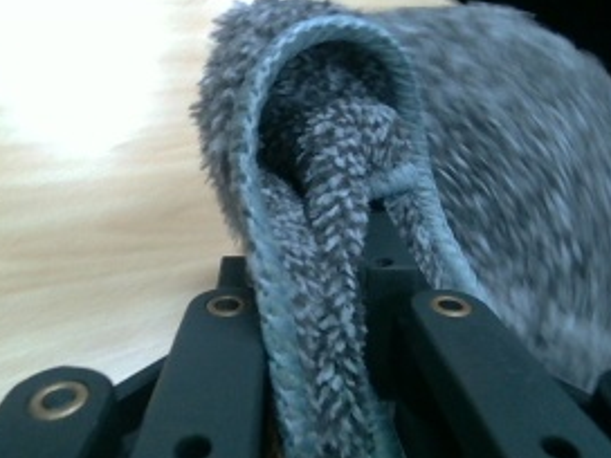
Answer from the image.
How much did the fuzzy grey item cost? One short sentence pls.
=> I can't tell its price from a photo.
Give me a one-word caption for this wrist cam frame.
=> Towel
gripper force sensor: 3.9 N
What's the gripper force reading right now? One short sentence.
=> The gripper force sensor reads 3.9 N.
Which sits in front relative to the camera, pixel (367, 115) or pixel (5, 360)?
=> pixel (367, 115)
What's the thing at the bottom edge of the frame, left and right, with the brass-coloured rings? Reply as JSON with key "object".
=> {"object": "gripper fingers"}
